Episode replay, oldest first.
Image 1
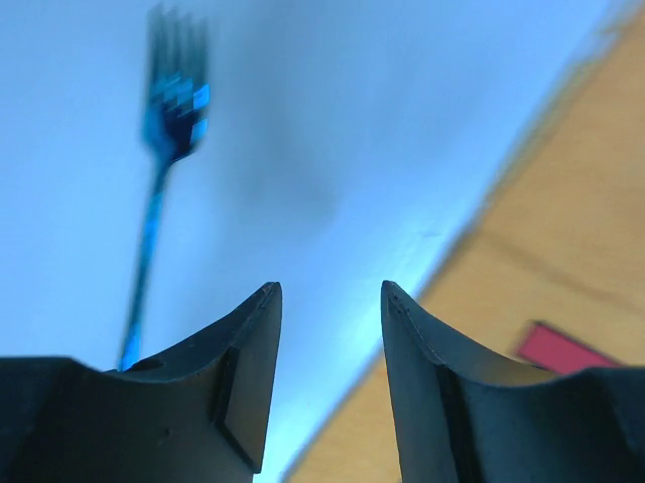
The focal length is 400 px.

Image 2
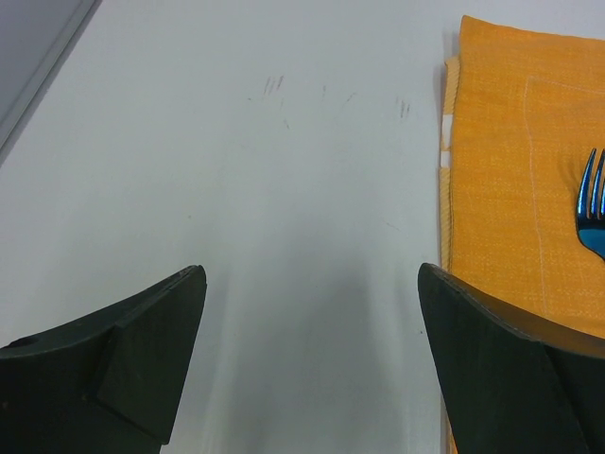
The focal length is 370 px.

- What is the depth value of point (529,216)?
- 8.2 in or so.
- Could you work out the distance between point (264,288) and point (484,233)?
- Close to 4.9 in.
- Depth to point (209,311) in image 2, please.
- I'd estimate 7.5 in.
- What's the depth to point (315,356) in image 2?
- Around 7.1 in.
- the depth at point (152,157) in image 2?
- Roughly 9.3 in.
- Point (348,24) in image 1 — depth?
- Looks like 6.2 in.
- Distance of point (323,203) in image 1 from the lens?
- About 7.2 in from the camera.
